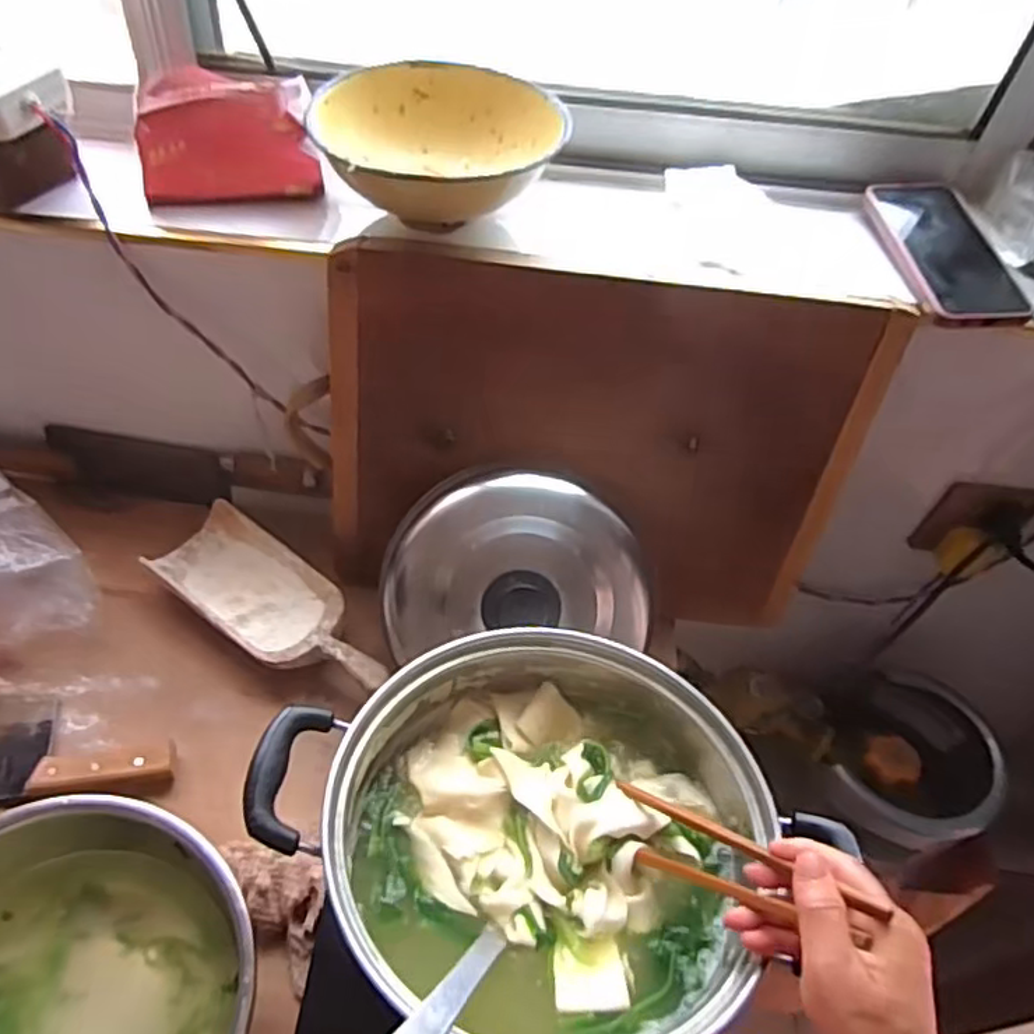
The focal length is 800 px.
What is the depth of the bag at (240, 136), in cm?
64.3
